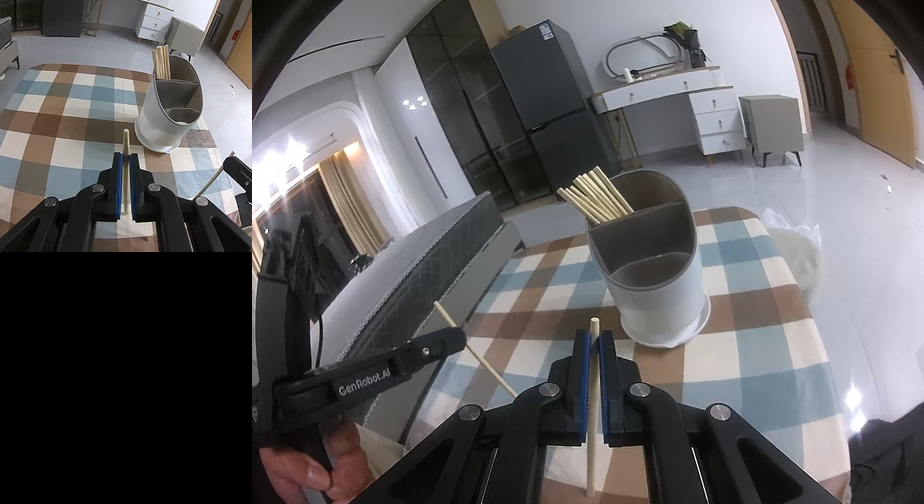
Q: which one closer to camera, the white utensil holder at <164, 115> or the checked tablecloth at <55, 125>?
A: the white utensil holder
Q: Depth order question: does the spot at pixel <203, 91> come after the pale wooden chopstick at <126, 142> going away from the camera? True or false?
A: true
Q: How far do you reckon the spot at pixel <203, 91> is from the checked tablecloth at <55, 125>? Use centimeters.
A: 139.6 cm
